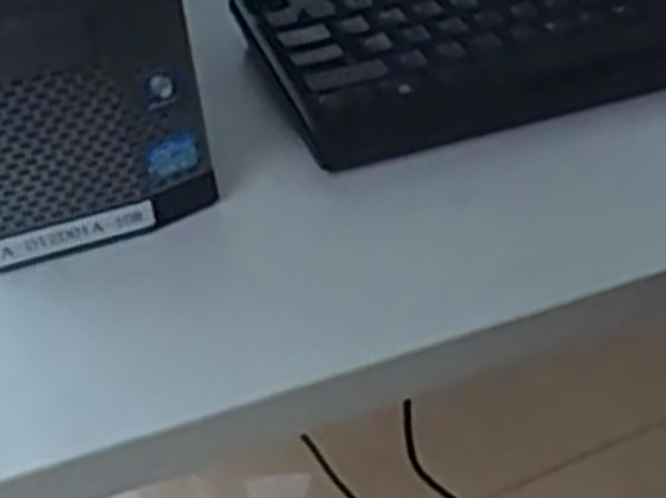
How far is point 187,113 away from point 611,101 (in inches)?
7.63

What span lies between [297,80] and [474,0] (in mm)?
104

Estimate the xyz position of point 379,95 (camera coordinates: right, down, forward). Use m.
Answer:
(0.021, -0.067, 0.499)

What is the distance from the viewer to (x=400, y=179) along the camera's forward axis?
0.484 m

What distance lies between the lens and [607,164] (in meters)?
0.480

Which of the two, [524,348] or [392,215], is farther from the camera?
[392,215]

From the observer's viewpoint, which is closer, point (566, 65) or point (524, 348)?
point (524, 348)

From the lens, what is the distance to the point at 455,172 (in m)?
0.487

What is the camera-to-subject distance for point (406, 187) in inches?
19.04

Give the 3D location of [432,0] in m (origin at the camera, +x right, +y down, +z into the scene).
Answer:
(0.050, -0.122, 0.559)

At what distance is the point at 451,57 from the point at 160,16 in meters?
0.145

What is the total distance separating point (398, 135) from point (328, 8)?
96 millimetres

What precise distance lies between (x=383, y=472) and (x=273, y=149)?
76.6 cm

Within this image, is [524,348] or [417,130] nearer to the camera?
[524,348]

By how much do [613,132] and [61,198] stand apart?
23.3 cm

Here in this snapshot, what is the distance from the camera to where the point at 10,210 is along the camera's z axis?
0.444 meters

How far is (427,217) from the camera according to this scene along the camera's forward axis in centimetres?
48.0

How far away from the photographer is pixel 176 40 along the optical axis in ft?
1.438

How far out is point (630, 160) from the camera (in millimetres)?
479

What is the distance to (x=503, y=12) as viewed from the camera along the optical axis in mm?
546

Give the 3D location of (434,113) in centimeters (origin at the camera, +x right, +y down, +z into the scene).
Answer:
(4.5, -6.0, 50.1)
